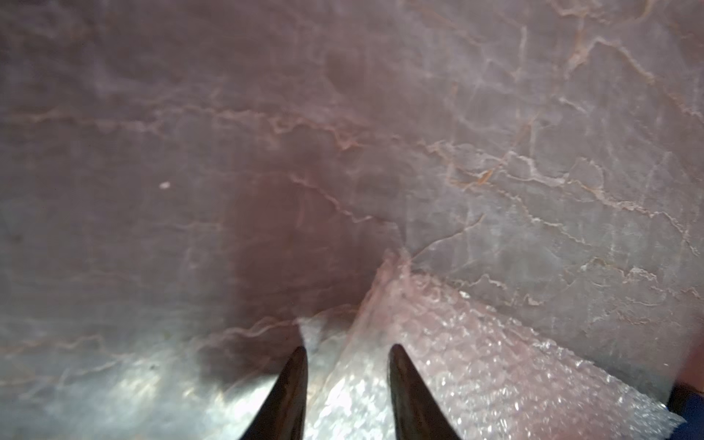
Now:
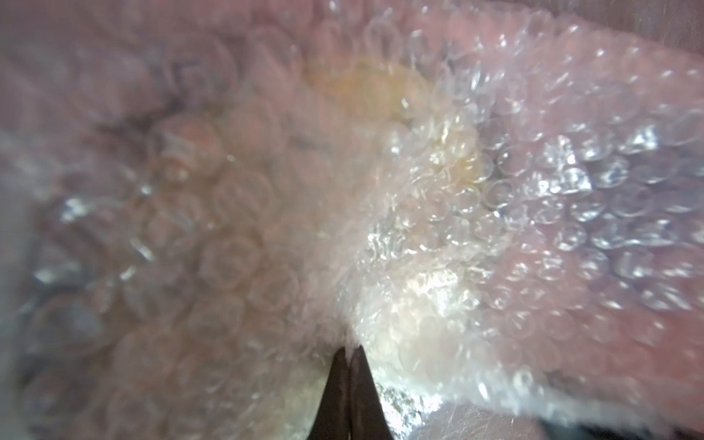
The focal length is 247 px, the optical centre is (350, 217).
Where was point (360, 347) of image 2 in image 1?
moved
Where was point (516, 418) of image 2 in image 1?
out of view
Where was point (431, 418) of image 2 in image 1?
out of view
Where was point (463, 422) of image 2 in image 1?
out of view
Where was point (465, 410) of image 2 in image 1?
out of view
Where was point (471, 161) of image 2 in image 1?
out of view
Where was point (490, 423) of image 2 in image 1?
out of view
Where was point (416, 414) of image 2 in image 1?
out of view
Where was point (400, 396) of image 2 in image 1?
out of view
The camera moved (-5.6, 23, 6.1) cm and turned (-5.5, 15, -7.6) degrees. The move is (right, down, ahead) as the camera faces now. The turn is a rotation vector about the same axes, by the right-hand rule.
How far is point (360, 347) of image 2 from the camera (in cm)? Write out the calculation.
In image 1: it moved, so can't triangulate
Estimated depth ≈ 9.1 cm
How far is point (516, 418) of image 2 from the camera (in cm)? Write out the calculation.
In image 1: out of view, so can't triangulate
Estimated depth ≈ 13.8 cm
